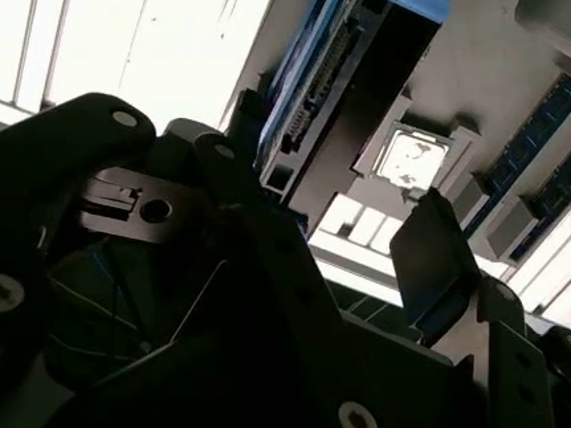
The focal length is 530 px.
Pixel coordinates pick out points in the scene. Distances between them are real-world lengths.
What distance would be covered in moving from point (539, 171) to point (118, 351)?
1.50 m

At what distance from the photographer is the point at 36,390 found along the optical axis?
6.5cm

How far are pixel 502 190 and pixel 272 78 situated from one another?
5.64 inches

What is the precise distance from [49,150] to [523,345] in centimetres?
9.2

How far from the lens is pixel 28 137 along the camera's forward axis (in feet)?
0.28

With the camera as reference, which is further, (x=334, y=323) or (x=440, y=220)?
(x=440, y=220)

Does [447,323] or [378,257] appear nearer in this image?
[447,323]

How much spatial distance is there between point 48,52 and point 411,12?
0.786 feet

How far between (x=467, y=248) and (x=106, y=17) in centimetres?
23.8

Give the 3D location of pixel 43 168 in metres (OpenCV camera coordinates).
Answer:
(-0.038, -0.007, 0.082)

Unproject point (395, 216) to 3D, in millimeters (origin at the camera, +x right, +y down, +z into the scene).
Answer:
(70, 2, 333)

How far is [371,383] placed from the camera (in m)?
0.07

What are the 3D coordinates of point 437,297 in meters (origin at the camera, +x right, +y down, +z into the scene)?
(0.037, 0.020, 0.125)

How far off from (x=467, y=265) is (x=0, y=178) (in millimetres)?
99

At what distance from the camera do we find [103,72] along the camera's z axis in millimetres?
300

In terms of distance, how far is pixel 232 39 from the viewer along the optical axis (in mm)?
286

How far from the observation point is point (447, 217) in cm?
14.1

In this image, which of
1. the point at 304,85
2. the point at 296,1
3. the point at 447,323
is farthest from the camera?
the point at 296,1

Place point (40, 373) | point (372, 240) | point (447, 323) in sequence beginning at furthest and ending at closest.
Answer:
point (372, 240) > point (447, 323) > point (40, 373)

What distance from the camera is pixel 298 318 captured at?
7.5cm

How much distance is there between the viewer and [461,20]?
10.51 inches

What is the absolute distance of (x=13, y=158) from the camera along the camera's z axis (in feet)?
0.27

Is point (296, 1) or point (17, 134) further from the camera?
point (296, 1)
